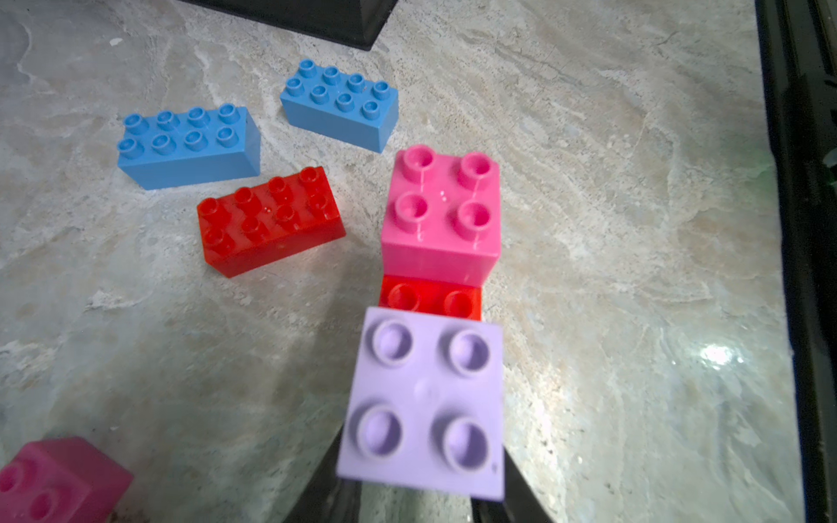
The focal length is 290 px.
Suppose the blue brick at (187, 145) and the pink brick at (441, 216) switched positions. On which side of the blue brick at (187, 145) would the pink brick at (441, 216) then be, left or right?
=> Left.
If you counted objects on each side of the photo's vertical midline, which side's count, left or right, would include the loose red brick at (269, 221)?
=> Left.
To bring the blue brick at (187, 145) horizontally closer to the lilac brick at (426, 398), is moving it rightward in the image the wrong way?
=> No.
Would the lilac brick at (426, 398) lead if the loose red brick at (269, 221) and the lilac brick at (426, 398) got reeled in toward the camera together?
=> Yes.
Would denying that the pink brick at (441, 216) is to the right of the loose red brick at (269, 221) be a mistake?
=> Yes.
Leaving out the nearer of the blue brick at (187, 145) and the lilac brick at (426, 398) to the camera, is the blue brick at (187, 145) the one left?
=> Yes.
